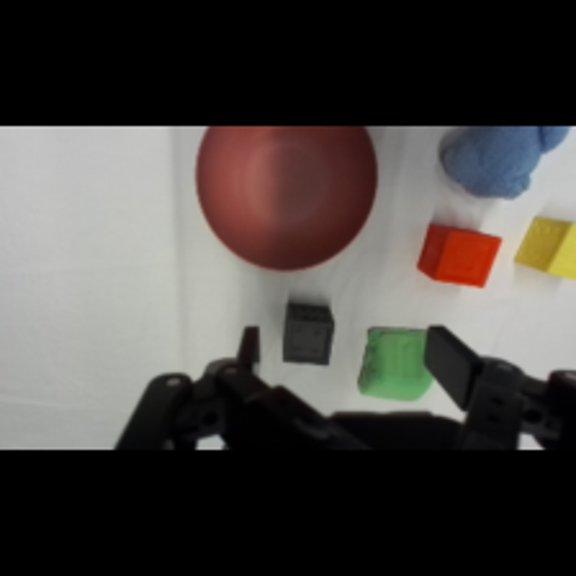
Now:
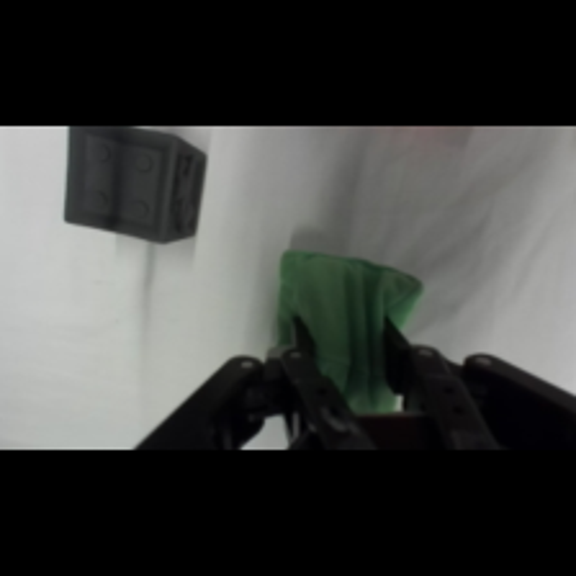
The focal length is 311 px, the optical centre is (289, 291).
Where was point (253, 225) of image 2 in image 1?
[354, 336]
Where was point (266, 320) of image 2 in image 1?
[362, 379]
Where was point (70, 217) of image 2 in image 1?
[286, 359]
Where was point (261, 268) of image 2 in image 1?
[358, 355]
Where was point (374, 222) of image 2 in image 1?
[415, 329]
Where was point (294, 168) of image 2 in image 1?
[373, 309]
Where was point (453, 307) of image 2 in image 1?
hidden
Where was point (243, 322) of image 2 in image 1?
[349, 381]
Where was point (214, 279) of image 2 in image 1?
[334, 363]
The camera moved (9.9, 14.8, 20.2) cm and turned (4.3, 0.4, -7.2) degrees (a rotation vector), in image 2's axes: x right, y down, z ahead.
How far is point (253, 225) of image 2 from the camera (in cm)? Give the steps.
Match in image 1: (354, 336)
Lens distortion: small
Corrected for the turn = (354, 336) rotated by (-4.3, -0.4, 7.2) degrees = (345, 368)
Parallax in y = 368 - 225 = 143 px
Pixels from centre = 368 - 291 = 77 px
Depth = (focal length * move down - pixels from centre * move ahead) / parallax = (311 * 14.8 - 77 * 20.2) / 143 = (4602.8 - 1555.4) / 143 = 3047.4 / 143 = 21.3 cm
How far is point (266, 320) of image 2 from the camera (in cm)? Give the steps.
Match in image 1: (362, 379)
Lens distortion: small
Corrected for the turn = (362, 379) rotated by (-4.3, -0.4, 7.2) degrees = (348, 413)
Parallax in y = 413 - 320 = 93 px
Pixels from centre = 413 - 291 = 122 px
Depth = (focal length * move down - pixels from centre * move ahead) / parallax = (311 * 14.8 - 122 * 20.2) / 93 = (4602.8 - 2464.4) / 93 = 2138.4 / 93 = 23.0 cm
